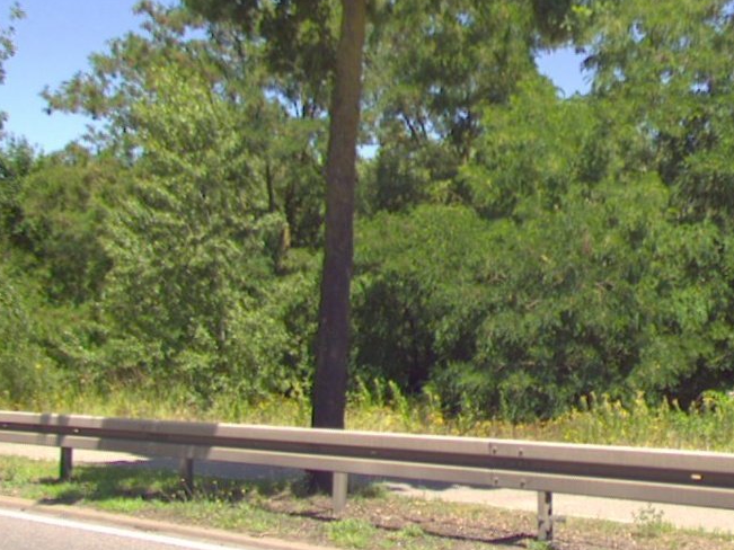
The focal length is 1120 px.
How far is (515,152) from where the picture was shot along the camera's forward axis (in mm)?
21868

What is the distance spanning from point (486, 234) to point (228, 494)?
35.3ft

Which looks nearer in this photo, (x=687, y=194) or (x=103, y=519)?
(x=103, y=519)

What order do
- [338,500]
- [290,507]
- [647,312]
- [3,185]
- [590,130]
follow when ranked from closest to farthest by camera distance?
1. [338,500]
2. [290,507]
3. [647,312]
4. [590,130]
5. [3,185]

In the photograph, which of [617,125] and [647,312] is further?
[617,125]

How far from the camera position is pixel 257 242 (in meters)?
29.5

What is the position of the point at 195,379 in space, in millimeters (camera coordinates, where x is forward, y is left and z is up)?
(24311, 3568, -2160)

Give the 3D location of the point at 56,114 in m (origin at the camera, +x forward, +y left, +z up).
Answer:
(29.51, 7.69, 3.91)

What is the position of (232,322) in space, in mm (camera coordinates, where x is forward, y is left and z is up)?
(25832, 2958, -1060)

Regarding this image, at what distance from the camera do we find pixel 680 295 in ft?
62.8

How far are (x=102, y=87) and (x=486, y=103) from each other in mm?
9944

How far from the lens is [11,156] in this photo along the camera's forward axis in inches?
1804

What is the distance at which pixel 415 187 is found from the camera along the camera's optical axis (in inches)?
1105

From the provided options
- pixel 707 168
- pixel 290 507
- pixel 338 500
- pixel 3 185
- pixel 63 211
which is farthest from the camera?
pixel 3 185

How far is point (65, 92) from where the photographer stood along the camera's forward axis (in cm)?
2936

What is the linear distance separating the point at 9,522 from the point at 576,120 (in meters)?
14.2

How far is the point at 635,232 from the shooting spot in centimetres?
1863

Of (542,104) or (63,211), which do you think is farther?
(63,211)

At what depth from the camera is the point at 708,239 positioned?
19179 mm

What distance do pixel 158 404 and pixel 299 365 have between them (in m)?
5.89

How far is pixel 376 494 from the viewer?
33.1 feet

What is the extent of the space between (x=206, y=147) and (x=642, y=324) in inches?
399

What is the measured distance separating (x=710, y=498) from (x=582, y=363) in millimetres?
13473
